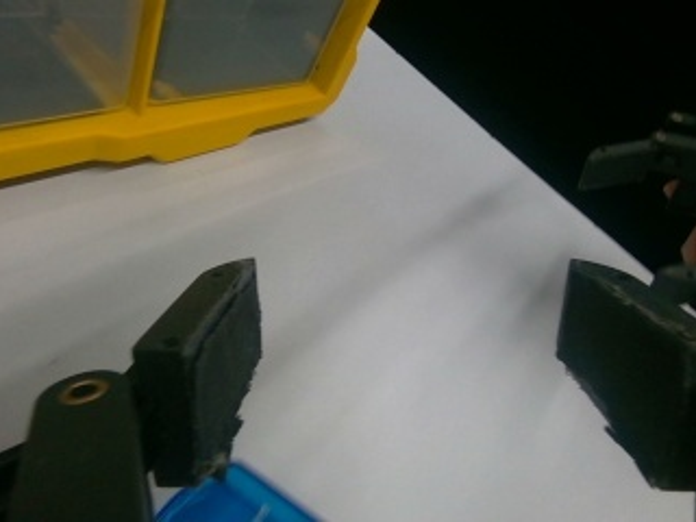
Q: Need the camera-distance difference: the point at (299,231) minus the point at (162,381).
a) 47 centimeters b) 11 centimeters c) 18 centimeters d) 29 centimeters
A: c
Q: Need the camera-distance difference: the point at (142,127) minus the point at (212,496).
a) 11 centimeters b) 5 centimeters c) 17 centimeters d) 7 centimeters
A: d
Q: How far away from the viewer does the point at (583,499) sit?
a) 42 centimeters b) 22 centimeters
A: b
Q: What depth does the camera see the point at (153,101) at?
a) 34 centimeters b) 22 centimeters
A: b
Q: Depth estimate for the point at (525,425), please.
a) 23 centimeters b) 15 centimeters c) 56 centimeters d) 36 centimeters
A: a
